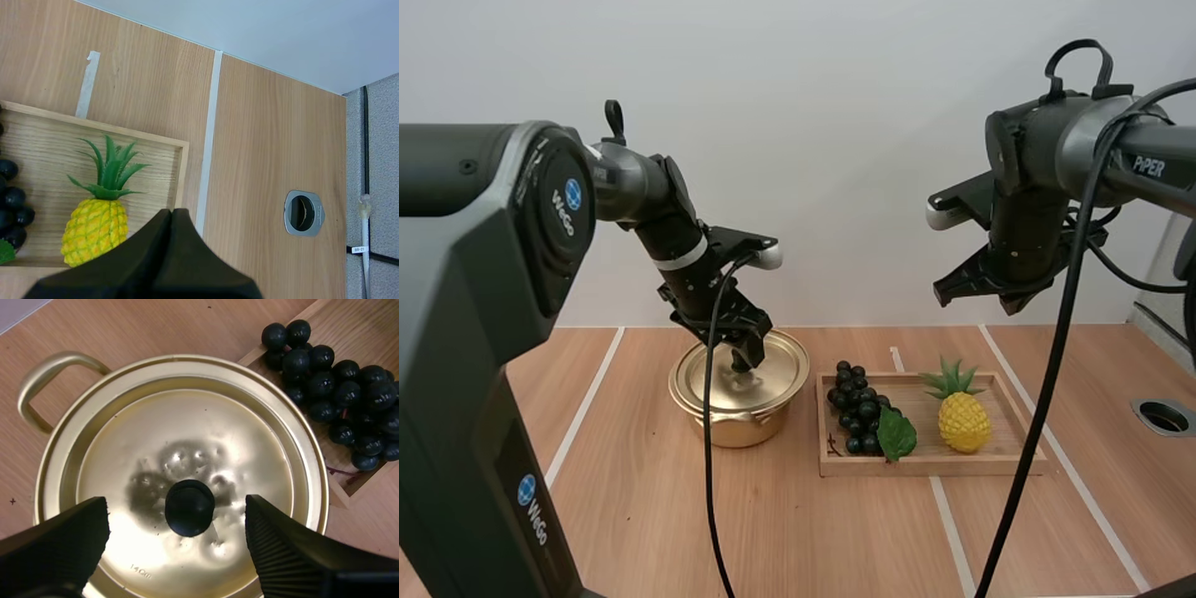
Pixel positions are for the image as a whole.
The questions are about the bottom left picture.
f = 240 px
### Measure the point at <227, 447> to the black knob at <188, 507>, straight line. No need to be exact. Spell it out.
four centimetres

### depth check: the black knob at <188, 507> vs the point at <227, 447>, which is farther
the point at <227, 447>

### Is the point at <367, 338> farther from the camera than the point at <107, 458>? Reply YES or NO.
YES

### Estimate the distance from the camera to the point at <164, 408>. No need to be exact. Spell it out.
fourteen centimetres

### How far does the point at <44, 462> sit from the point at <71, 427>? No need to be exact. Spell it out.
two centimetres

### From the camera, how far is the point at <204, 510>? No need to be exact. Spell it out.
thirteen centimetres

### how about the point at <44, 462>, is it farther than 7 centimetres from the camera
Reply YES or NO.
YES

### Are the camera and the point at <71, 427> less than 30 centimetres apart? Reply YES or NO.
YES

